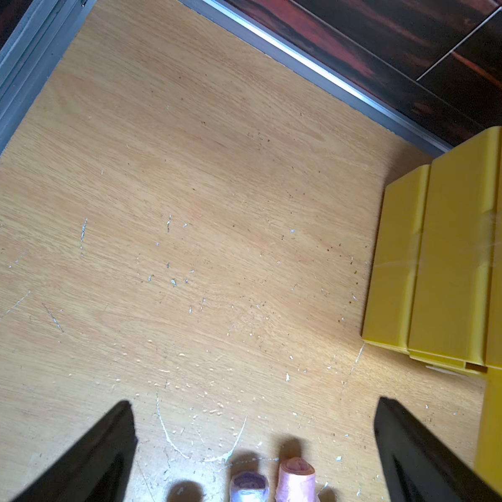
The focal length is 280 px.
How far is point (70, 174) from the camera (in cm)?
29.8
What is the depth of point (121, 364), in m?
0.283
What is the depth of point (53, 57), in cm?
31.3
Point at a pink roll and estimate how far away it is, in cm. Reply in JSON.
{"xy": [295, 473], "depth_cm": 28.4}
